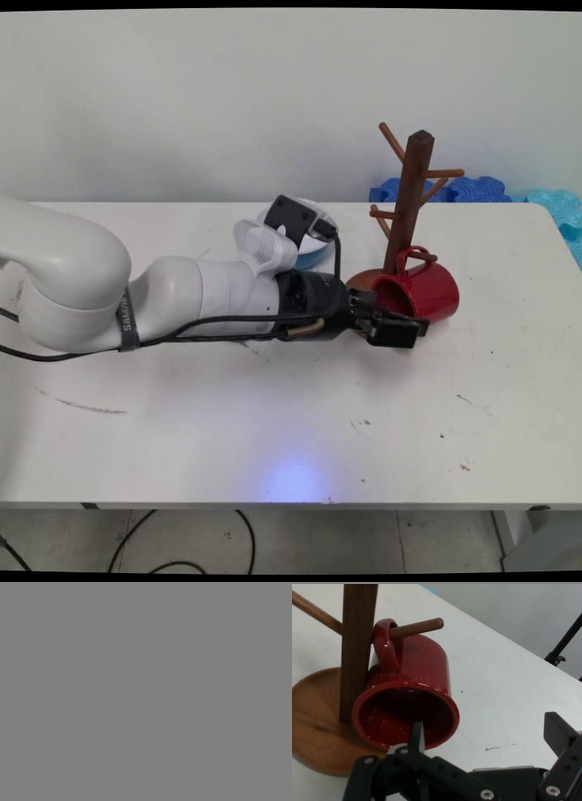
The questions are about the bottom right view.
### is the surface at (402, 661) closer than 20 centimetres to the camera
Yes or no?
No

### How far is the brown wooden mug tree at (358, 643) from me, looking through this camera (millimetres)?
228 millimetres or so.

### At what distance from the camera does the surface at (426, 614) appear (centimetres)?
Around 52.3 centimetres.

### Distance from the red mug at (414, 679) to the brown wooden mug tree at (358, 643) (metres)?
0.056 metres

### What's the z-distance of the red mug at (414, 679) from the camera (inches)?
That's 9.1 inches.

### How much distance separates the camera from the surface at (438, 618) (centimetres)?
Somewhere near 22.3 centimetres.

